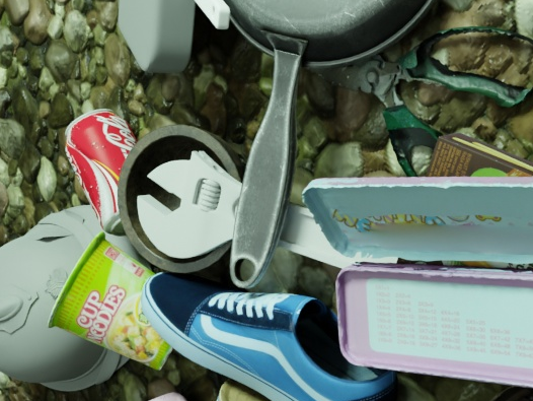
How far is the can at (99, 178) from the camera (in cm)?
85.1
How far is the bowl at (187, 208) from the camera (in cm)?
78.8
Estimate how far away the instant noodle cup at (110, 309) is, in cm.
83.4
